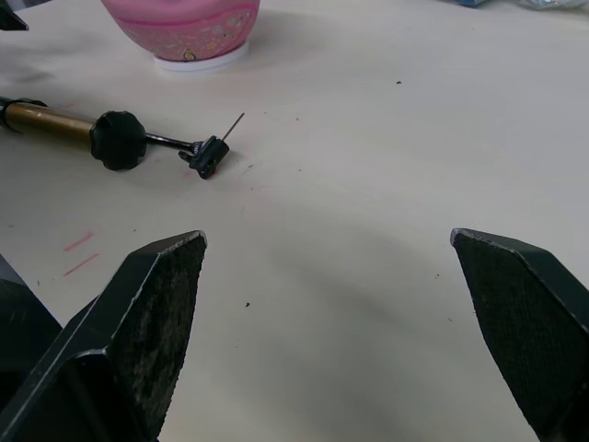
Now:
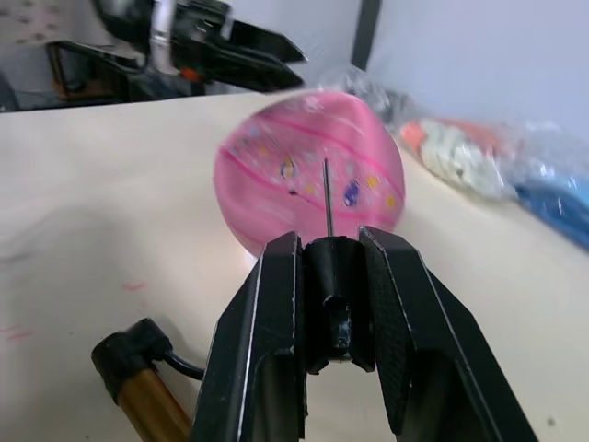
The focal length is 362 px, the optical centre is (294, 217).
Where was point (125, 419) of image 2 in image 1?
[87, 158]
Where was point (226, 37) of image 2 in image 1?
out of view
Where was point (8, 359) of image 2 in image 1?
out of view
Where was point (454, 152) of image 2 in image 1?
out of view
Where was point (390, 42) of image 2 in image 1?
out of view
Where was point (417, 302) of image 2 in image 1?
on the gripper
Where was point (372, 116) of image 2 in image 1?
out of view
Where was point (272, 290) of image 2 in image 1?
on the gripper
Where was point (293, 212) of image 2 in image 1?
out of view
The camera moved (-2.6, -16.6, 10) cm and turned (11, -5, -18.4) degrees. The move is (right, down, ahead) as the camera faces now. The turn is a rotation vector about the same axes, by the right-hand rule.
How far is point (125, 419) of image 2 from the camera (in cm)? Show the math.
Match in image 1: (87, 158)
Lens distortion: small
Corrected for the turn = (87, 158) rotated by (-11, 5, 18.4) degrees = (148, 175)
Shift in y = 175 - 419 = -244 px
Pixels from centre = 175 - 217 = -42 px
Depth = (focal length * move down - pixels from centre * move ahead) / shift = (362 * (-16.6) - (-42) * 10) / (-244) = (-6009.2 - (-420)) / (-244) = -5589.2 / (-244) = 22.9 cm
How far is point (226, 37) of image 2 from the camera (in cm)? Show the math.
Match in image 1: out of view, so can't triangulate
Depth: about 28.0 cm
